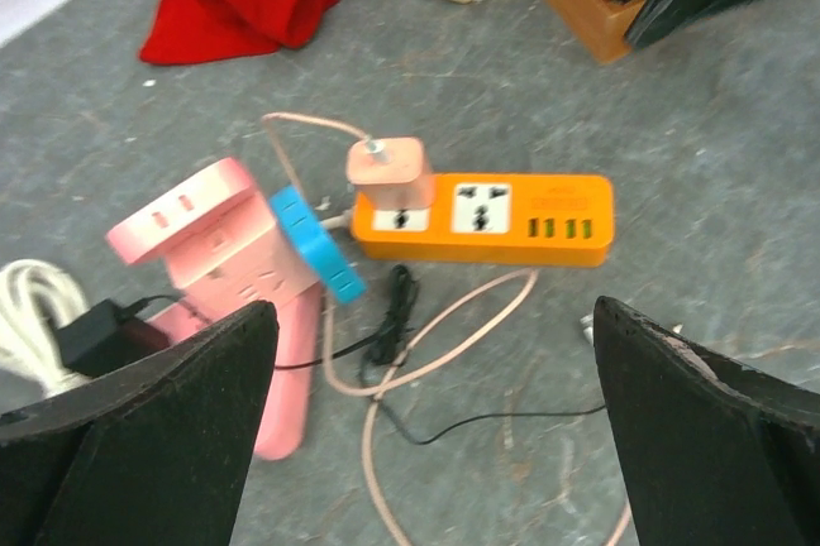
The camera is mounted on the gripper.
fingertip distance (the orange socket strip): 19 cm
